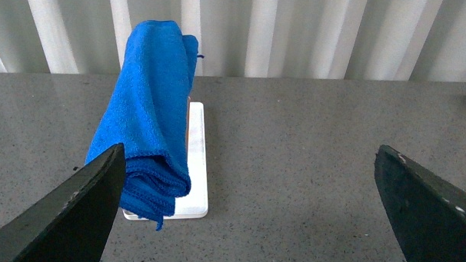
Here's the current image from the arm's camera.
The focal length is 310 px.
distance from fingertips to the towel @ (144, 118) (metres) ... 0.187
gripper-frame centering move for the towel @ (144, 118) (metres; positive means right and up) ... -0.076, -0.088
